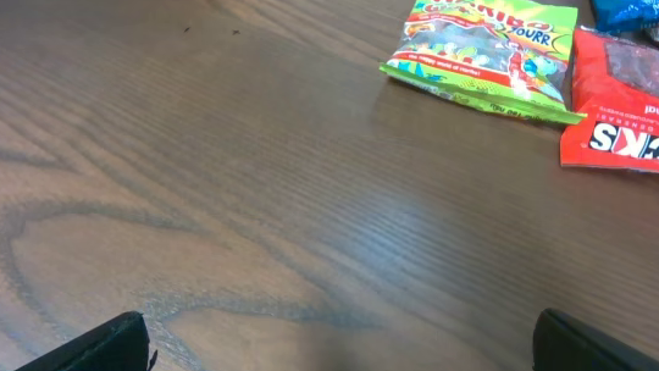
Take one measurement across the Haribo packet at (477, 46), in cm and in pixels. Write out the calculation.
Physical span ≈ 13.0 cm
Edge pixels: (404, 28), (567, 68)
Apparent span = √((567 − 404)² + (68 − 28)²) = 168 px
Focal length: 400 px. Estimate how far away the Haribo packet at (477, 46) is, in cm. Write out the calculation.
Depth = focal length × physical span ÷ apparent span = 400 × 13.0 ÷ 168 = 31.0 cm
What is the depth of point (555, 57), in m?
0.31
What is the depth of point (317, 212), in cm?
23.1
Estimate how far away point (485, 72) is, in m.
0.28
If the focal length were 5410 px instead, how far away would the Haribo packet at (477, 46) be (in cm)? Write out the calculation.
Depth = focal length × physical span ÷ apparent span = 5410 × 13.0 ÷ 168 = 418.6 cm
